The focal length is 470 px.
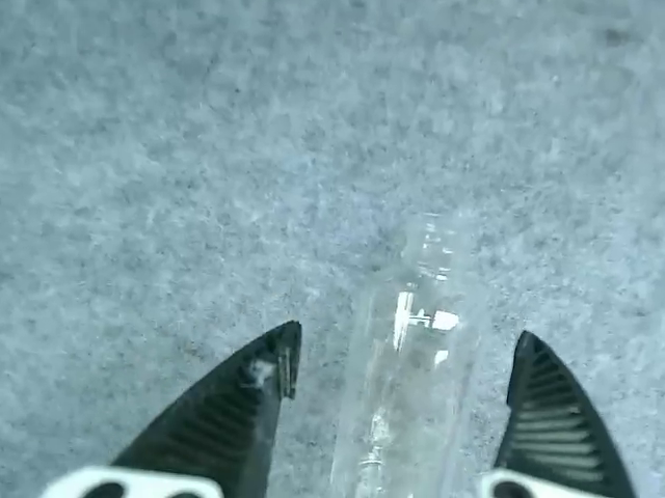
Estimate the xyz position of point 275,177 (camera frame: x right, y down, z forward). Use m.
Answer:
(-0.022, -0.023, 0.152)

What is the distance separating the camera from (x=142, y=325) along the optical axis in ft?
0.553

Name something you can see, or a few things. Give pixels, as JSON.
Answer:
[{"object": "clear bottle", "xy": [410, 394]}]

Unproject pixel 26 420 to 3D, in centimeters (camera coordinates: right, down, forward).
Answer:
(-12.4, 6.7, 18.2)

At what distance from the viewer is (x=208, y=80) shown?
0.142 metres

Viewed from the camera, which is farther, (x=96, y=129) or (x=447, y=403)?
(x=447, y=403)

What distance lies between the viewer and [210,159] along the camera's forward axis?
150mm

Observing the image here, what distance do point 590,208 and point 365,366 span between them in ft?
0.313

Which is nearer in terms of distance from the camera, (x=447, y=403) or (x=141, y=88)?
(x=141, y=88)

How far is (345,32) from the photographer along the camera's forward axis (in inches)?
5.47

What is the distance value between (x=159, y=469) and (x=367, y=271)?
9.8 centimetres

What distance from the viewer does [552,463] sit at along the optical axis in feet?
0.257

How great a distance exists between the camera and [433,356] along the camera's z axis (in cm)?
17.3

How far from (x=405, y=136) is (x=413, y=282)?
5.0 centimetres

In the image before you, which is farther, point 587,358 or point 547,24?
point 587,358

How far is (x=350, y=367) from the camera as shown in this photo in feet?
0.573

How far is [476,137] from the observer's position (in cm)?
14.8

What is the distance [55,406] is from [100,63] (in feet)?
0.418
